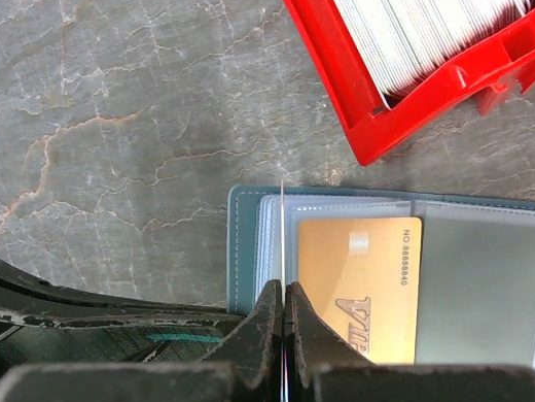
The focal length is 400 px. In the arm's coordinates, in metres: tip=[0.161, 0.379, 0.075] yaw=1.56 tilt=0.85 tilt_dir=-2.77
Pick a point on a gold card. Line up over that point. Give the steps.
Gold card: pixel (358, 264)
Where the gripper would land: (304, 280)
Gap right in the image ≈ 0.022 m
Gap up in the image ≈ 0.007 m
Image right, in the arm's axes = (cos(yaw), sin(yaw)) = (cos(1.56), sin(1.56)) = (0.011, 1.000)
Image up, in the arm's axes = (-sin(yaw), cos(yaw)) = (-1.000, 0.011)
Move = gap right · image right + gap up · image up = 0.022 · (0.011, 1.000) + 0.007 · (-1.000, 0.011) = (-0.007, 0.022) m
Target = tip + move = (0.161, 0.379) + (-0.007, 0.022) = (0.154, 0.401) m
Length of the move = √((-0.007)² + 0.022²) = 0.023 m
Lined up before moving (within 0.02 m)? 0.023 ≥ 0.02, so no
